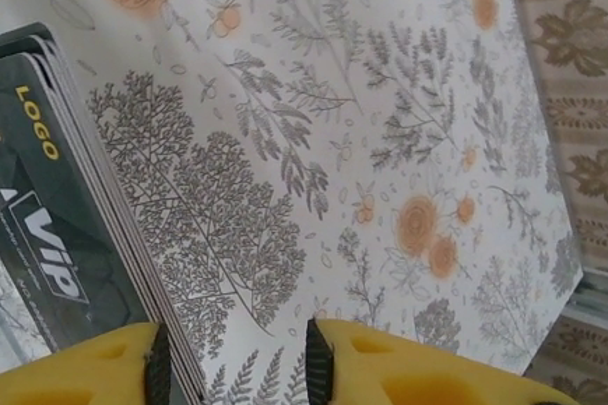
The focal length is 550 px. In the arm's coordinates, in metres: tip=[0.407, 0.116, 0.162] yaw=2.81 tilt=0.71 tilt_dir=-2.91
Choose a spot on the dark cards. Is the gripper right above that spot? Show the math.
Dark cards: pixel (34, 208)
Spot straight below the gripper: (167, 301)
Error right in the image: about -0.019 m
Error up in the image: about 0.019 m
Image right, in the arm's axes = (cos(yaw), sin(yaw)) = (cos(2.81), sin(2.81)) = (-0.946, 0.326)
Image up, in the arm's axes = (-sin(yaw), cos(yaw)) = (-0.326, -0.946)
Move = error right * image right + error up * image up = -0.019 * (-0.946, 0.326) + 0.019 * (-0.326, -0.946) = (0.012, -0.024) m
New position = tip + move = (0.407, 0.116) + (0.012, -0.024) = (0.419, 0.092) m
Distance to move = sqrt(0.012^2 + (-0.024)^2) = 0.027 m
Lined up (within 0.02 m)? 0.027 >= 0.02, so no
